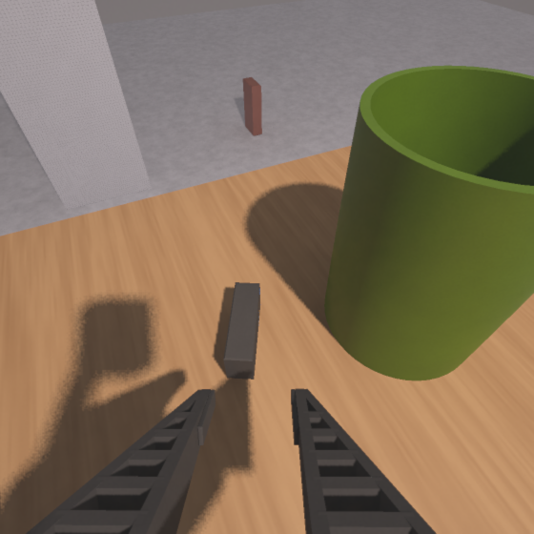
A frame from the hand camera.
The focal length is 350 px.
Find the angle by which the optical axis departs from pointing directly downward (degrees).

41

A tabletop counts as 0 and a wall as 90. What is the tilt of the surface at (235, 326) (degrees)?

1

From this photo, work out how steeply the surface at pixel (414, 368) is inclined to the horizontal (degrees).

88

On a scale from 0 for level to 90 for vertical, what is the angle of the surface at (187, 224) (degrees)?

0

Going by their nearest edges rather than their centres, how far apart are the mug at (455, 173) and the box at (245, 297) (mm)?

42

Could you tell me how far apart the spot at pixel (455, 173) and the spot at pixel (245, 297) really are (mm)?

133

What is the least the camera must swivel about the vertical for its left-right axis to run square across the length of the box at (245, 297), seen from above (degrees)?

4

